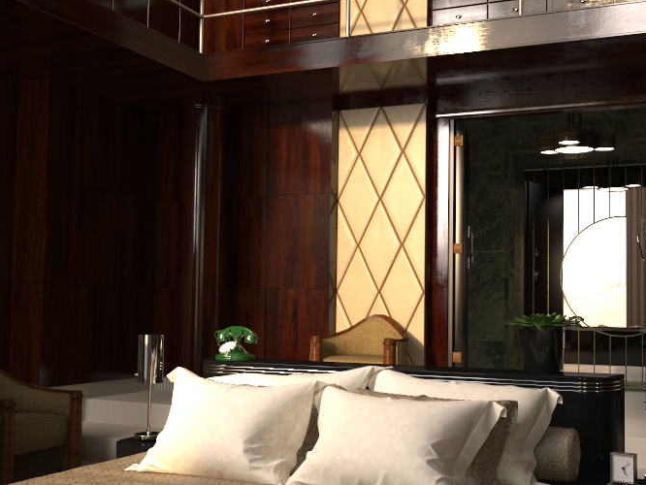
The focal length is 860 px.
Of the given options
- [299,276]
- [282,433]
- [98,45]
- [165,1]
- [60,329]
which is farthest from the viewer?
[165,1]

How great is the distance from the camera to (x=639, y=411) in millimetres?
4983

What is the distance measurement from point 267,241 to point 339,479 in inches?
140

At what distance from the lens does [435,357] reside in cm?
534

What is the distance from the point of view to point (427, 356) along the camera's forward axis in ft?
17.3

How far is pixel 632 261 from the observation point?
6.56 meters

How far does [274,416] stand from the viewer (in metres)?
2.39

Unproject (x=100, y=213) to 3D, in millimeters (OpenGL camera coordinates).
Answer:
(-1416, 181, -5542)

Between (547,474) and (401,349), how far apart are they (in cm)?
236

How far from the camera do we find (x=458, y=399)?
2.55 meters

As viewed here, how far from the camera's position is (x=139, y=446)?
309cm

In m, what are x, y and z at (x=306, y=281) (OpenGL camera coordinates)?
(-0.11, -0.25, -5.51)

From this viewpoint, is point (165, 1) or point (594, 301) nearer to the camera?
point (165, 1)

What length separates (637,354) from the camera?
6.49 meters

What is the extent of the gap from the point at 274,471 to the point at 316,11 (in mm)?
4103

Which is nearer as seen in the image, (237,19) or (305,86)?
(305,86)

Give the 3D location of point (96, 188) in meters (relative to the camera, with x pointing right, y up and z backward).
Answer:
(-1.43, 0.34, -5.51)

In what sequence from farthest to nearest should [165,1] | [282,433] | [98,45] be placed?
[165,1]
[98,45]
[282,433]

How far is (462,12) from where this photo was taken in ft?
17.6

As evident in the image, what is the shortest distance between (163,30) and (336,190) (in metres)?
1.62

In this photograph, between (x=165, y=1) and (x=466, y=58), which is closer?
(x=466, y=58)

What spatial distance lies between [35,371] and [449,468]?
11.6ft

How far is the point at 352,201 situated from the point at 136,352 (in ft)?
5.88
